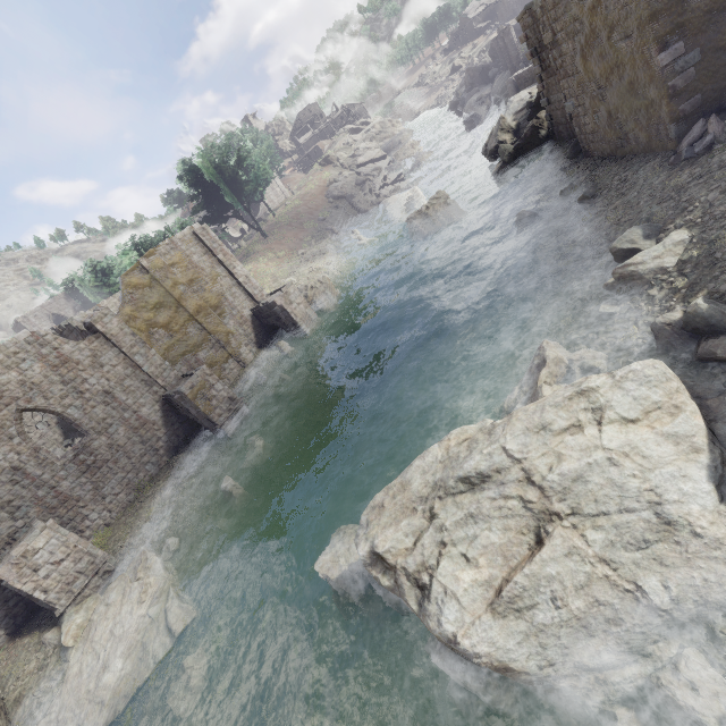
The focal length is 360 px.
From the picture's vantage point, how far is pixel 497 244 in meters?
19.5

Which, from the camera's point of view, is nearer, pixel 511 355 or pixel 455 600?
pixel 455 600

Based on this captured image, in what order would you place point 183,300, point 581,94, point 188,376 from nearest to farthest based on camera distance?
1. point 581,94
2. point 188,376
3. point 183,300

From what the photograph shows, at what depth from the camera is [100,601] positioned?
14.7 metres

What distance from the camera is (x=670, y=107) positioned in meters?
11.9

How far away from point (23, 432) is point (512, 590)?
71.9 feet

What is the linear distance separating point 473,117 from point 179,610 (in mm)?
57306

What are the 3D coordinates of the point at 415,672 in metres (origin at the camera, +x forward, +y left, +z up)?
(8.17, -1.19, -6.96)

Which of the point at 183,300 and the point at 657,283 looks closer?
the point at 657,283

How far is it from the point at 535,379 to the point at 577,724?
6.86 metres

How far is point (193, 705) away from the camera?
10.7 metres

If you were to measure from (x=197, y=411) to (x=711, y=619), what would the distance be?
21.4m

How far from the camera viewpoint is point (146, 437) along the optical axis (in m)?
21.1

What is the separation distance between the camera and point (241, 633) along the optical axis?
11.7 meters

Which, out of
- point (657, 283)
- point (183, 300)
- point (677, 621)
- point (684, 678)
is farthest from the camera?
point (183, 300)

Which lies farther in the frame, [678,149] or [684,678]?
[678,149]

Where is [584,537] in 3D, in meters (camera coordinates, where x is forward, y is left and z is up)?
(6.18, -3.78, -2.96)

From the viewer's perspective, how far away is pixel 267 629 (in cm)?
1133

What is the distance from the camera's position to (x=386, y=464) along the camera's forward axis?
13.6 metres

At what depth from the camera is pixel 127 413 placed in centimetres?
2064

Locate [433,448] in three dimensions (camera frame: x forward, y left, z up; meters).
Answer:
(8.16, -1.59, -1.92)

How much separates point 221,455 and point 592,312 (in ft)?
60.7

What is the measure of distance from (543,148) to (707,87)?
40.1 ft
